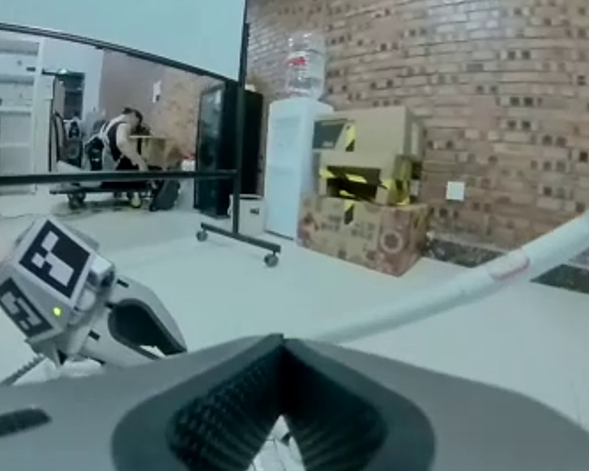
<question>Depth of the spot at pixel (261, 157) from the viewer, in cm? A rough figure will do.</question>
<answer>I'd say 216 centimetres.</answer>
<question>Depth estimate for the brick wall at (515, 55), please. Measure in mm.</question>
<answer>It's 922 millimetres away.</answer>
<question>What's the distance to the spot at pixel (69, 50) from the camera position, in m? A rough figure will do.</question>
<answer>About 2.99 metres.</answer>
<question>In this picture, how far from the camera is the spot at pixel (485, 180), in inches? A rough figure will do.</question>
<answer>46 inches.</answer>
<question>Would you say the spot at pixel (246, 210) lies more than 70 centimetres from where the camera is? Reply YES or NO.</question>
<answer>YES</answer>
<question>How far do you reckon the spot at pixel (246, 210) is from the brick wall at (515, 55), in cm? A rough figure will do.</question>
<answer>Around 168 centimetres.</answer>
